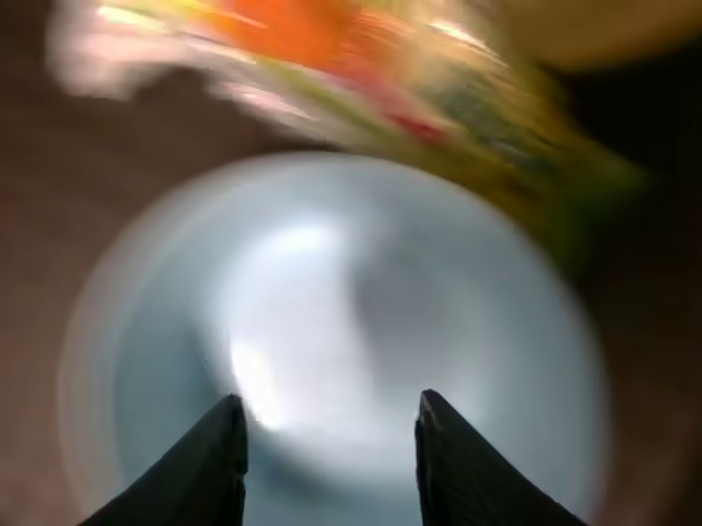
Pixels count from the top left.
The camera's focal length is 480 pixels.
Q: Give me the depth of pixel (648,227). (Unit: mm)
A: ~146 millimeters
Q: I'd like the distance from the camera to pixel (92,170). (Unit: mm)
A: ~154 millimeters
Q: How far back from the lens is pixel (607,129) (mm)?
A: ~142 millimeters
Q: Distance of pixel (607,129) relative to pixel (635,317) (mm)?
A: ~57 millimeters
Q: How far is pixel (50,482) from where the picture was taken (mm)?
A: ~162 millimeters
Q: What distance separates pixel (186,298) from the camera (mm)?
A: ~147 millimeters
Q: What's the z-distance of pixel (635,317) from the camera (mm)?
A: ~148 millimeters
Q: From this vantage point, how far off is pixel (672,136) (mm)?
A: ~143 millimeters
